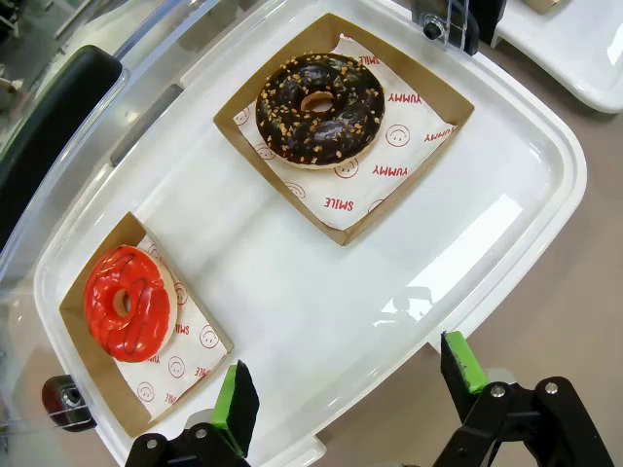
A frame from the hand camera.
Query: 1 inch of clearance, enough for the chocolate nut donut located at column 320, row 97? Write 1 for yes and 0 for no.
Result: 0
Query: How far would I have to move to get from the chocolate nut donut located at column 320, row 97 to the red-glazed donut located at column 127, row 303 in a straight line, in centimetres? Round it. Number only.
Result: 21
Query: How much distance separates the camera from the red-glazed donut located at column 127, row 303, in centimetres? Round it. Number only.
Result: 25
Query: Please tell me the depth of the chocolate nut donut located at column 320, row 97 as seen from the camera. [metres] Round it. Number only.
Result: 0.23
